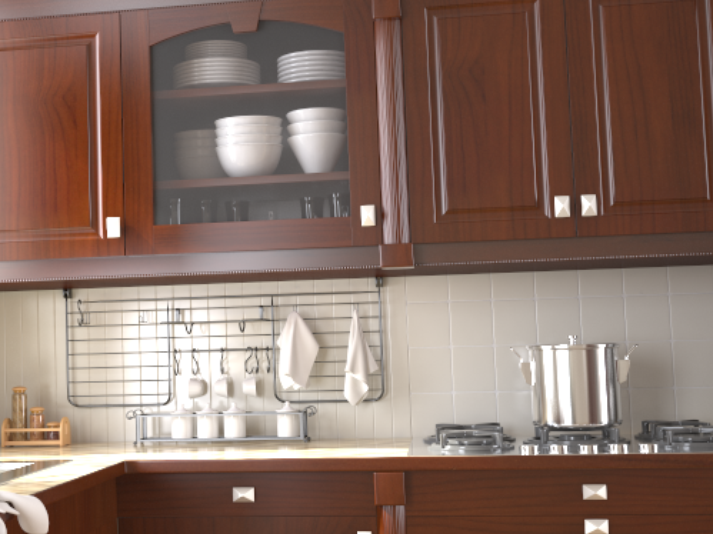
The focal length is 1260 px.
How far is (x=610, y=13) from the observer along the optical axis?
10.2 ft

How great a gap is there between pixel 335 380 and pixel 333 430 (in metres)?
0.14

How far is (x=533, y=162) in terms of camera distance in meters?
3.10

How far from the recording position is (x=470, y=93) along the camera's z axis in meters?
3.11

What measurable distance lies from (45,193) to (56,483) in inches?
38.1

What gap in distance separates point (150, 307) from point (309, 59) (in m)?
0.91

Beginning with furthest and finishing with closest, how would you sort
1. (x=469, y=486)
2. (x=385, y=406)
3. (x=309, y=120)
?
(x=385, y=406)
(x=309, y=120)
(x=469, y=486)

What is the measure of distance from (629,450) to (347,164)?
0.93 metres

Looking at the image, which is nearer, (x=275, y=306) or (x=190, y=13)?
(x=190, y=13)

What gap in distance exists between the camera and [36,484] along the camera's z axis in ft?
7.98

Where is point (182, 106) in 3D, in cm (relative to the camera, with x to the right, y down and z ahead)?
(-44, -41, 317)

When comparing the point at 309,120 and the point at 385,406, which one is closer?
the point at 309,120

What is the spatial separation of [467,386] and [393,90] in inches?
35.3

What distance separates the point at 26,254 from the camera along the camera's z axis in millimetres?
3166

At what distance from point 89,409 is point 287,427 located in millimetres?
608

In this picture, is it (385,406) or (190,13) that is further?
(385,406)

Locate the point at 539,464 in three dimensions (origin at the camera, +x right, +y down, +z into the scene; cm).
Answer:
(40, 44, 289)

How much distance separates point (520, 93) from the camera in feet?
10.2

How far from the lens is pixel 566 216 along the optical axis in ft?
10.1

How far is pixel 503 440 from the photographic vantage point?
3270 mm

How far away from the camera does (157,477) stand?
118 inches

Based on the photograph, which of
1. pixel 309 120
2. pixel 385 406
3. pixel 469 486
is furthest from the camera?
pixel 385 406

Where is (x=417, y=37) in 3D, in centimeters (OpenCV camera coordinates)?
(15, -56, 313)
